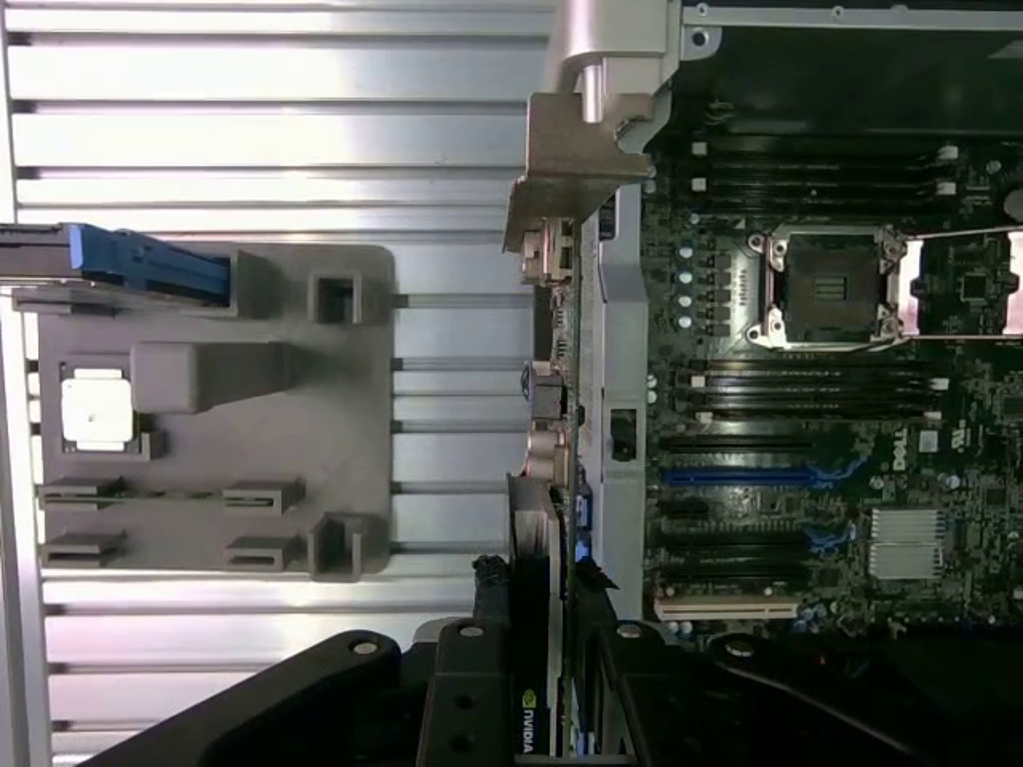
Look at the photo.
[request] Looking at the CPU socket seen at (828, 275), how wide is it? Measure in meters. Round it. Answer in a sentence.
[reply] Side to side, the width of the CPU socket seen at (828, 275) is about 0.08 meters.
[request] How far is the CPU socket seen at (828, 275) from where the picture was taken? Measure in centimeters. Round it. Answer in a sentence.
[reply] Seen from the camera, the CPU socket seen at (828, 275) lies at a depth of 38 centimeters.
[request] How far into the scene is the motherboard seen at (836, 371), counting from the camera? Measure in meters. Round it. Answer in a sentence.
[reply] From the lens, the motherboard seen at (836, 371) is about 0.39 meters away.
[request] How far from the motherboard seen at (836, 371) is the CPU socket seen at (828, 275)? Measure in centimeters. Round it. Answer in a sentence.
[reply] The distance from the CPU socket seen at (828, 275) to the motherboard seen at (836, 371) is 6 centimeters.
